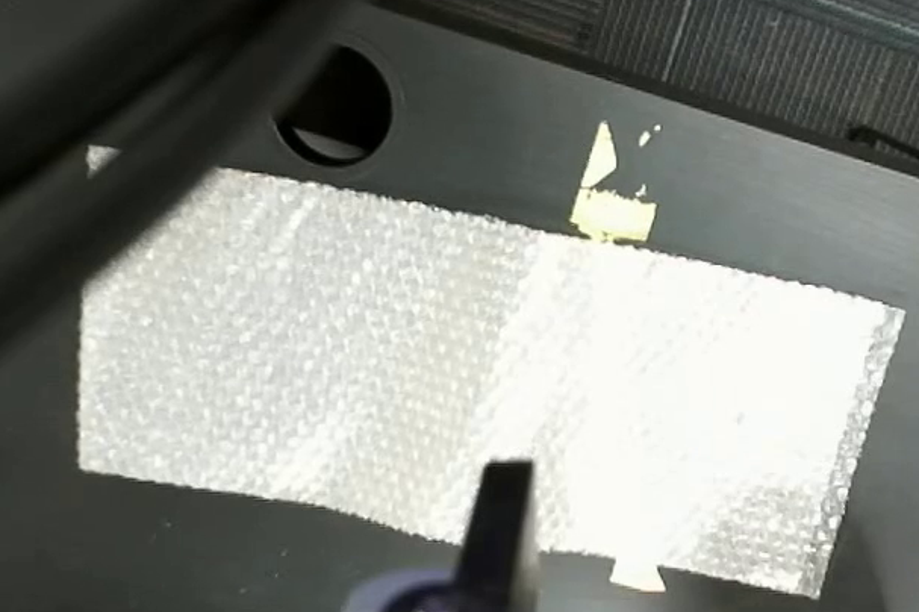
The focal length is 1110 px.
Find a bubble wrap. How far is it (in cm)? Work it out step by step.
Pixel: (350, 341)
Edge pixels: (84, 304), (855, 456)
Size in the image = √((855 - 84)² + (456 - 304)²) = 786 px
Actual size ≈ 51.3 cm
Distance = focal length · actual size / size in the image = 1110 · 51.3 / 786 = 72.4 cm
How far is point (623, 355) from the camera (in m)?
0.727
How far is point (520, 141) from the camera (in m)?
0.682
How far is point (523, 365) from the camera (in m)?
0.724
